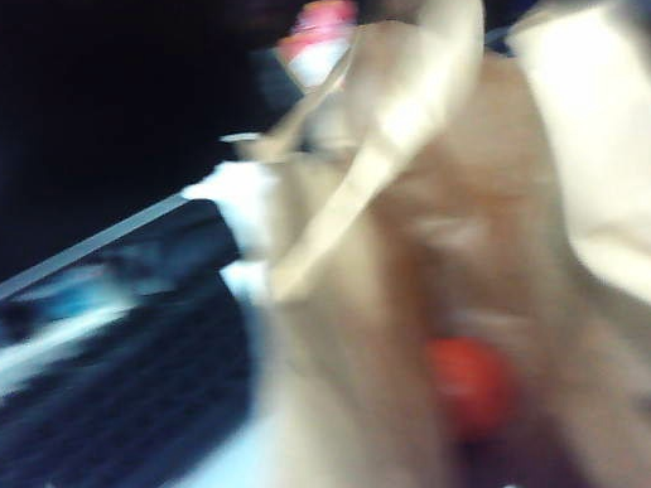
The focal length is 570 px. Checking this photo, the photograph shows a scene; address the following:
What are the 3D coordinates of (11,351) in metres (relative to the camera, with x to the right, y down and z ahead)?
(-0.248, 0.085, 0.457)

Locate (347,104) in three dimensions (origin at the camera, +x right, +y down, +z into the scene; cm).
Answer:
(0.9, -5.8, 23.9)

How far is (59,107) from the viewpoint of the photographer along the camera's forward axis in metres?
0.317

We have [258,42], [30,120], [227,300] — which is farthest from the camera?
[227,300]

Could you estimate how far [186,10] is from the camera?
338 mm

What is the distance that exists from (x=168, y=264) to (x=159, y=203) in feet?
0.358

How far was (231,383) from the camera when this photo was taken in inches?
17.24

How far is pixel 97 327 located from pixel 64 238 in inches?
5.01

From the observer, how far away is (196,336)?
0.460 metres

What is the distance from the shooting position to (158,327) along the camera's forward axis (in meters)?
0.463

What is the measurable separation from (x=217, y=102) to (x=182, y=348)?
0.193m

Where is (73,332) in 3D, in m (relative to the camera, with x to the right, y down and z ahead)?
(-0.206, 0.072, 0.472)

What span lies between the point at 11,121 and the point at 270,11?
0.564 feet

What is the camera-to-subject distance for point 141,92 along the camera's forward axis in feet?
1.140

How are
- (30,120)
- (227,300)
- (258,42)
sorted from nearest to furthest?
(30,120) < (258,42) < (227,300)

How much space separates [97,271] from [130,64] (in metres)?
0.240

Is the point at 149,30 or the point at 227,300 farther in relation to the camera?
the point at 227,300

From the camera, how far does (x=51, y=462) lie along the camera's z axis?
1.299ft

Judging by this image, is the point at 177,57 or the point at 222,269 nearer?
the point at 177,57

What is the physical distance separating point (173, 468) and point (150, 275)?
170mm

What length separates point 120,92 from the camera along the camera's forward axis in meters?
0.338

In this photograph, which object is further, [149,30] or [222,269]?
[222,269]

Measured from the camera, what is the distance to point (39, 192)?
0.338 meters
